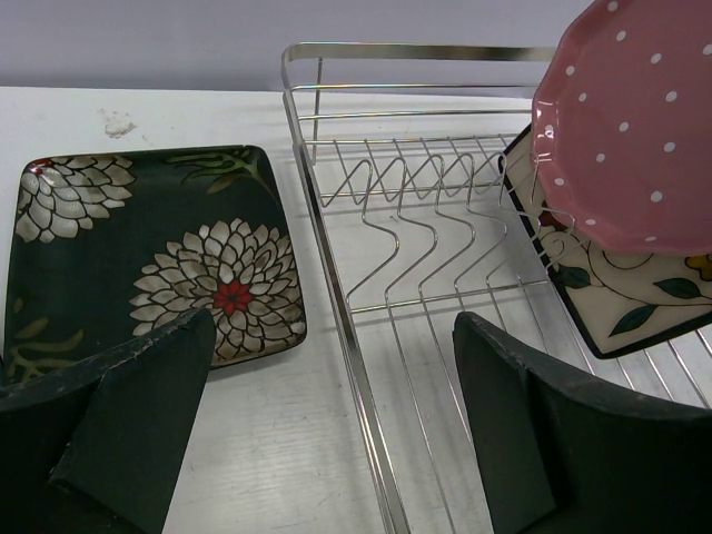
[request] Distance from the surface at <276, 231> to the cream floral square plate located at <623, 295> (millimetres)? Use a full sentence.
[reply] The segment joining the cream floral square plate located at <623, 295> and the surface at <276, 231> has a length of 271 millimeters.
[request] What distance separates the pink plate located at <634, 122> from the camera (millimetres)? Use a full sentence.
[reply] The z-distance from the camera to the pink plate located at <634, 122> is 296 millimeters.
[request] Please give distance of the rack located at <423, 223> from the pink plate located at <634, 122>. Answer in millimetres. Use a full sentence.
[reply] The 3D distance between the rack located at <423, 223> and the pink plate located at <634, 122> comes to 179 millimeters.
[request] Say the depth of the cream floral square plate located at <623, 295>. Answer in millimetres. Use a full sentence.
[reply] Relative to the camera, the cream floral square plate located at <623, 295> sits at a depth of 325 millimeters.
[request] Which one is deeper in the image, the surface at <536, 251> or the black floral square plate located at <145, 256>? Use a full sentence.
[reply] Between the black floral square plate located at <145, 256> and the surface at <536, 251>, the greater distance from the camera belongs to the surface at <536, 251>.
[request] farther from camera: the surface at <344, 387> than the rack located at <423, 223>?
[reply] no
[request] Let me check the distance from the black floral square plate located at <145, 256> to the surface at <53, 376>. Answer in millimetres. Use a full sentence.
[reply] The direct distance between the black floral square plate located at <145, 256> and the surface at <53, 376> works out to 268 millimeters.
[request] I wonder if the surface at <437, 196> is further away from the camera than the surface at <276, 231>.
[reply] yes
